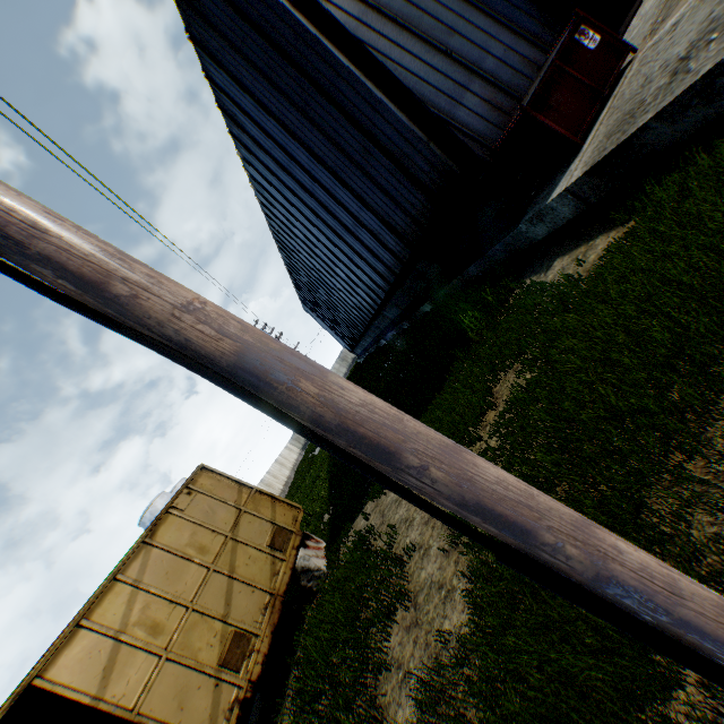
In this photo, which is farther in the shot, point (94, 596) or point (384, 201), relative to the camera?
point (384, 201)

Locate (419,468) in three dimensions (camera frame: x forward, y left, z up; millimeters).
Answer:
(1144, -180, -338)

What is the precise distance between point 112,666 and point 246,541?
318cm

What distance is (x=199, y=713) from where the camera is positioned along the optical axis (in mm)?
5938

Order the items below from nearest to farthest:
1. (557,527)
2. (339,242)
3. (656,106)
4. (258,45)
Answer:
(557,527) < (656,106) < (258,45) < (339,242)

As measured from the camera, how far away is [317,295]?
34.3 meters

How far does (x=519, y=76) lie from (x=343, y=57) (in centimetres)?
380

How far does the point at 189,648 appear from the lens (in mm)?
6598

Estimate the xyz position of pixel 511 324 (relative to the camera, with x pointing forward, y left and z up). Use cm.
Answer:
(624, -258, 65)

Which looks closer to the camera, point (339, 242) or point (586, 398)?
point (586, 398)

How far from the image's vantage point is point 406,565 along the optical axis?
17.6ft

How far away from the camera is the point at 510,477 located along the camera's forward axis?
122 cm

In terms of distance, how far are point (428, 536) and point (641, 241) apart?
465 cm

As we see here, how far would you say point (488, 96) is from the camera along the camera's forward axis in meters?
7.65

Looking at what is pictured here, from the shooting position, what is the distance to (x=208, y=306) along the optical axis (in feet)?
3.80

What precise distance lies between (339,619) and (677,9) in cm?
1061

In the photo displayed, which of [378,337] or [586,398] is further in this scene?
[378,337]

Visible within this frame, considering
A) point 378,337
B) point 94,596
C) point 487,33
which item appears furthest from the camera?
point 378,337

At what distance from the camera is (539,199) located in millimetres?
6793

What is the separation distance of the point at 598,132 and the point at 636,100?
2.40ft

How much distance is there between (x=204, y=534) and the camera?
28.0 ft

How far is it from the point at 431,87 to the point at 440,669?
9.60 metres

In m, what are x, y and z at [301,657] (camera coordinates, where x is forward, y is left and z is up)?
(6.96, 1.16, -5.69)
